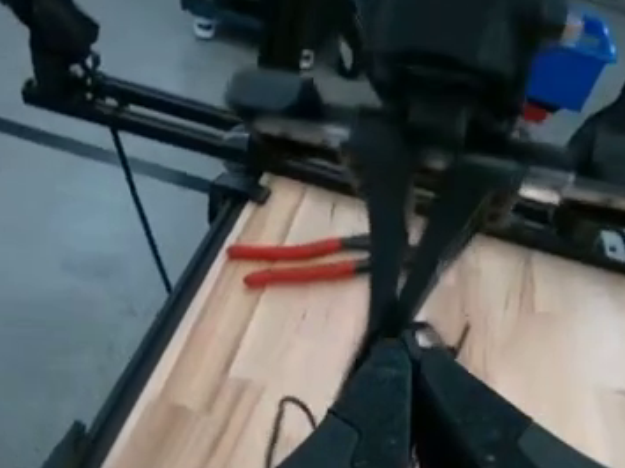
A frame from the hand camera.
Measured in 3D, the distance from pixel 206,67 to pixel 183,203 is 84.6 cm.
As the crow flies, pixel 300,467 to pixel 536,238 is 61.7 cm.
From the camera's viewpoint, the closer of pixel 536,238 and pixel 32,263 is pixel 536,238.
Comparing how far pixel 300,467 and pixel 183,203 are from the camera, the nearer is pixel 300,467.
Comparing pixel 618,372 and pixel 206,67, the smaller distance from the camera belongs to pixel 618,372.
